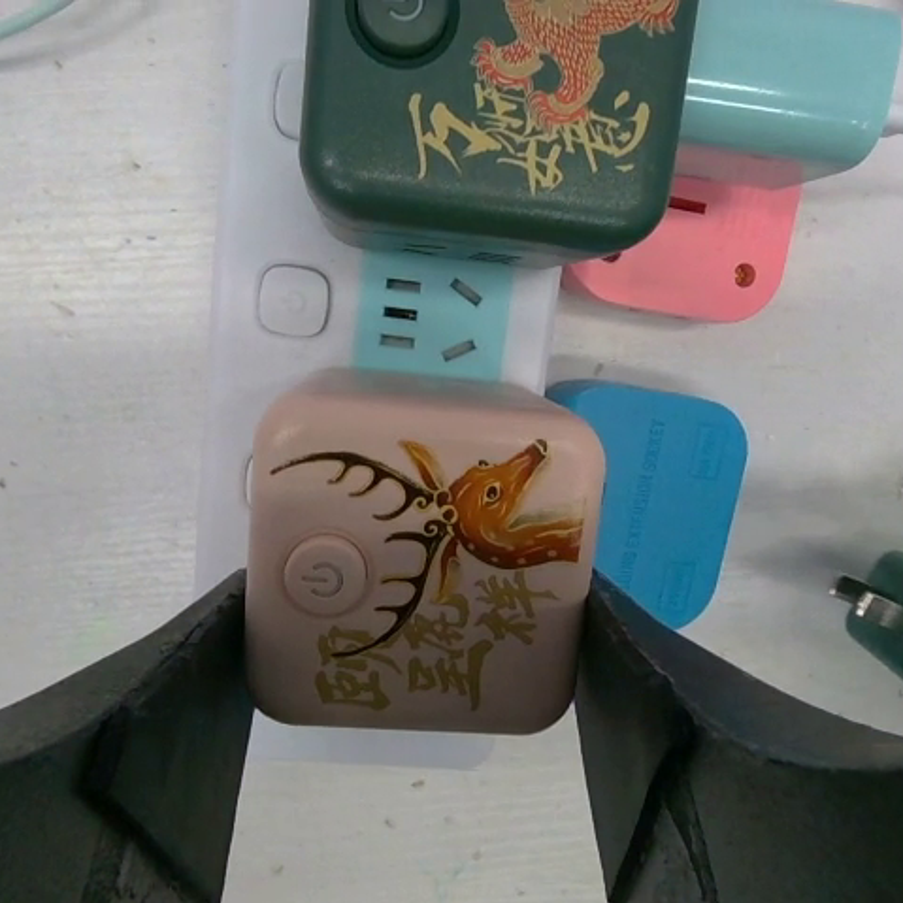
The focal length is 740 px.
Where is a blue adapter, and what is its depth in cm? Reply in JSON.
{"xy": [656, 481], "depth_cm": 18.0}
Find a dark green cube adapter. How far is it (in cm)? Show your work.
Location: (496, 114)
Opposite edges: (302, 133), (679, 133)
Span in the image = 679 - 302 = 377 px
Actual span: about 5.5 cm
Depth = focal length * actual span / span in the image = 740 * 5.5 / 377 = 10.8 cm
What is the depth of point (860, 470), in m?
0.214
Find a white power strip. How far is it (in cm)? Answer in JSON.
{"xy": [298, 302], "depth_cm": 15.7}
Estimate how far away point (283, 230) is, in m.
0.155
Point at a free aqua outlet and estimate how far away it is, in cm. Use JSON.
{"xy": [430, 317], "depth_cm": 16.0}
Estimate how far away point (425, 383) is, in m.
0.141
